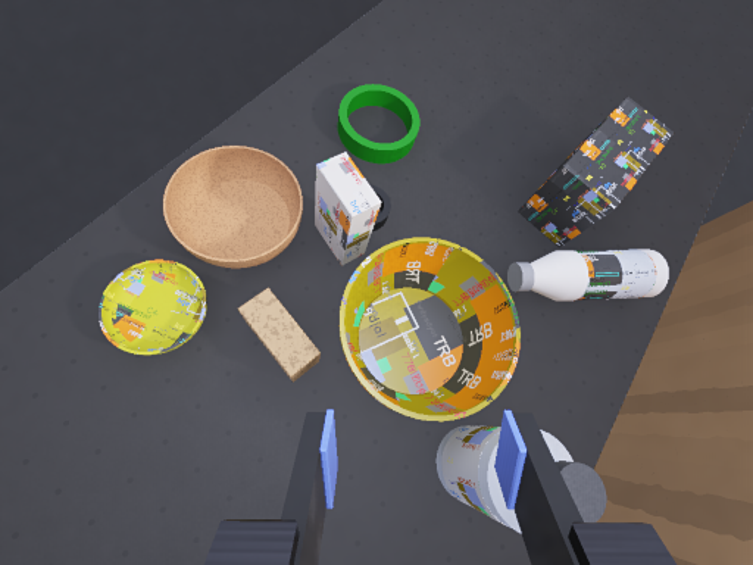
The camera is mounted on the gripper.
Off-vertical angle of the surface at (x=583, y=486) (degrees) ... 90 deg
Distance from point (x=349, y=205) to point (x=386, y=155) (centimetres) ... 16 centimetres
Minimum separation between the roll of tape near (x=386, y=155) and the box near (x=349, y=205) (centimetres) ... 8 centimetres
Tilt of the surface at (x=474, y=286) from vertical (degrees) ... 14 deg
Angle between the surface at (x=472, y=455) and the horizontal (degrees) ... 90 deg
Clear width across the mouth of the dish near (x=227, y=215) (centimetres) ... 12 centimetres
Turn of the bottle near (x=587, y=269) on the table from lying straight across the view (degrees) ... 5 deg
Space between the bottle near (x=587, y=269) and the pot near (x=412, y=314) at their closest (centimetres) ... 5 centimetres
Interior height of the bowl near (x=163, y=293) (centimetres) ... 2 centimetres
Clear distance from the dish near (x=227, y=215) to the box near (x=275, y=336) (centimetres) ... 3 centimetres
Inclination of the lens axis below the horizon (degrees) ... 68 deg
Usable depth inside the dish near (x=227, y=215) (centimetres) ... 4 centimetres
